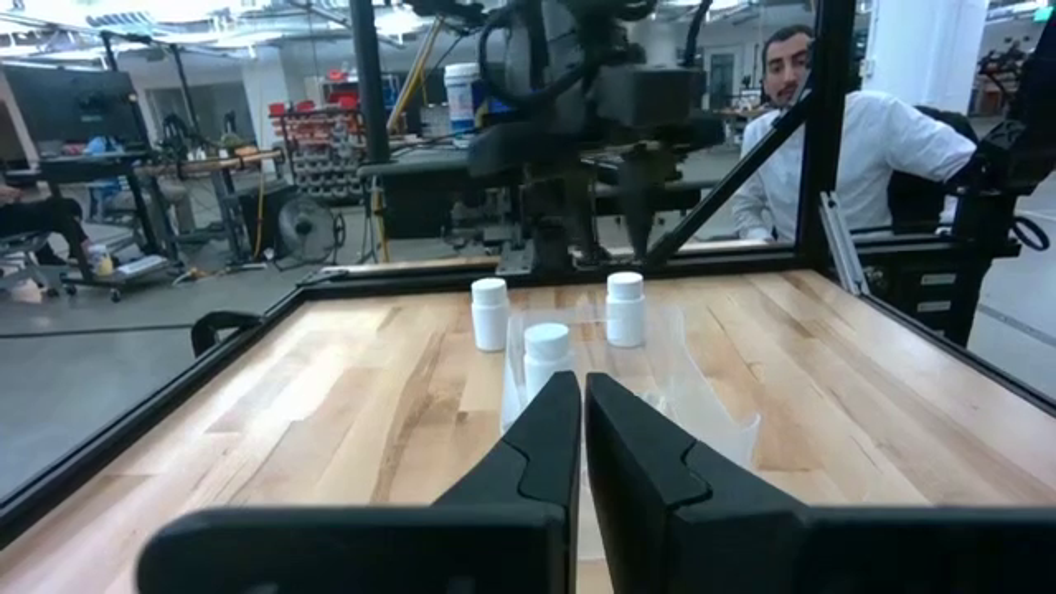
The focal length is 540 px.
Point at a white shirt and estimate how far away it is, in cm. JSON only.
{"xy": [896, 139], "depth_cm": 91.3}
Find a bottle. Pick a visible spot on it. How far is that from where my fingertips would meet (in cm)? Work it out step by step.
Where the fingertips would meet: at (582, 396), depth ~ 11.0 cm
Bottle: at (489, 287), depth ~ 56.2 cm
Forward = object depth - fingertip depth = 56.2 - 11.0 = 45.2 cm
Right of the fingertips ~ -5.6 cm
Down from the fingertips ~ -3.4 cm
Total distance = sqrt(forward**2 + right**2 + down**2) = sqrt(45.2**2 + (-5.6)**2 + (-3.4)**2) = 45.7 cm
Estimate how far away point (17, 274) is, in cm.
328.3
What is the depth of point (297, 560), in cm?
3.6
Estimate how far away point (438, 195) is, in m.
1.083
